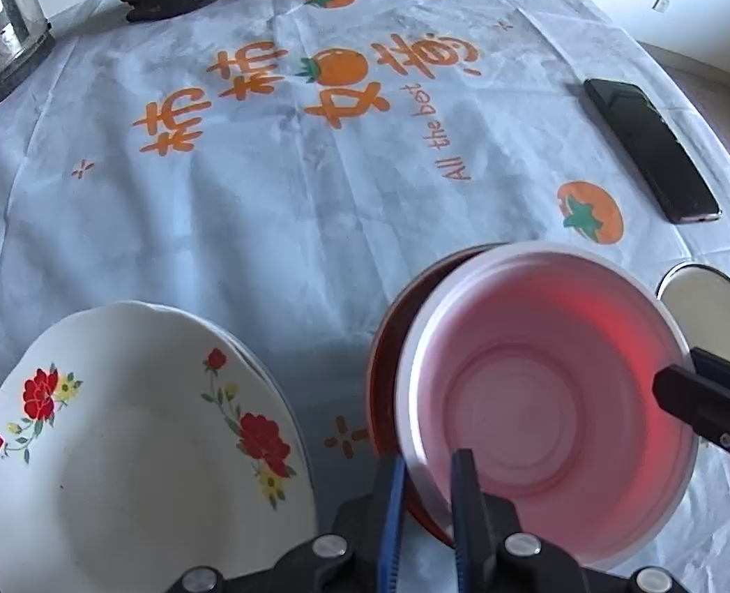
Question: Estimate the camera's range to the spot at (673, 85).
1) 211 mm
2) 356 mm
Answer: 2)

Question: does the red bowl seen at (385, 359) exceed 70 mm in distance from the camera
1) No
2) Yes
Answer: 2)

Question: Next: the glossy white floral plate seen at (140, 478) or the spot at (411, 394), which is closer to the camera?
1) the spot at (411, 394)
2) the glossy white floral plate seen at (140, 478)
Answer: 1)

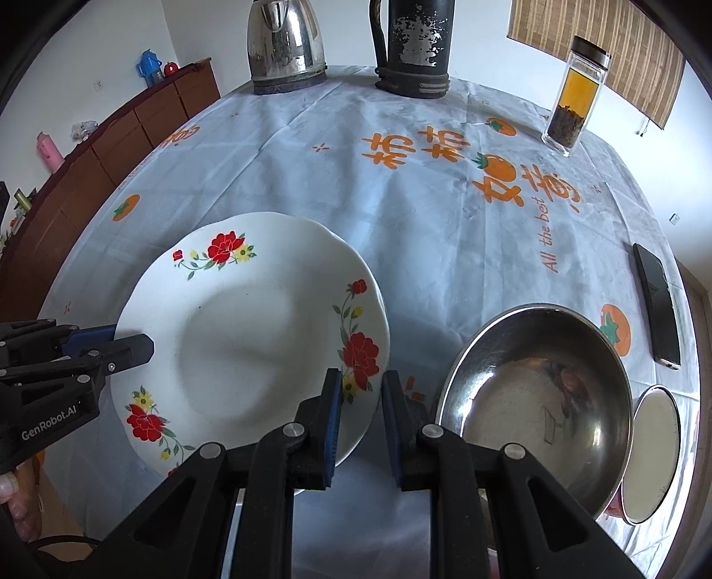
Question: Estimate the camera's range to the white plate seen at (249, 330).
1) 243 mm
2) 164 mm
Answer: 2)

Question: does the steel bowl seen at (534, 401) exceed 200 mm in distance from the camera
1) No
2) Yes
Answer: 1)

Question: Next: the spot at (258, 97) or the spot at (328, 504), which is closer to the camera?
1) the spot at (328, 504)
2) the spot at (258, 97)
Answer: 1)

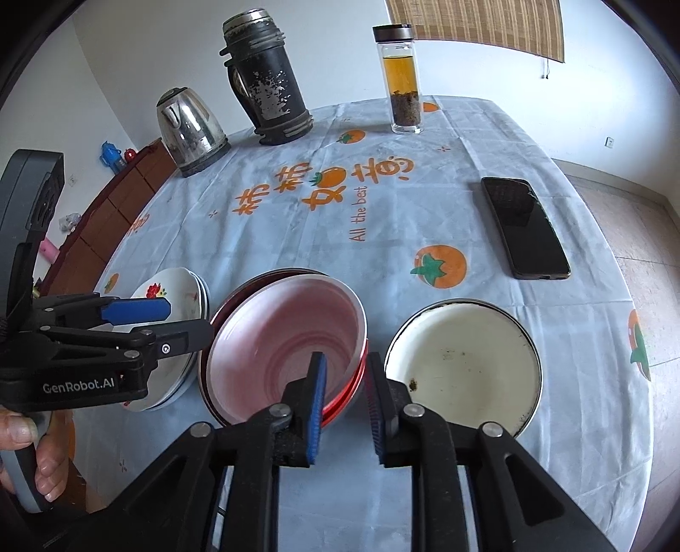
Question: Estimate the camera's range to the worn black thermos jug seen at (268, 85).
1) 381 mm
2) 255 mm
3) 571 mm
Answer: 1)

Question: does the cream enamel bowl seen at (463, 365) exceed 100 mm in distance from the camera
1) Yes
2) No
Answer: 1)

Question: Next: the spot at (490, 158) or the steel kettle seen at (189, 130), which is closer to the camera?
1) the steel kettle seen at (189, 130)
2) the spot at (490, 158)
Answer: 2)

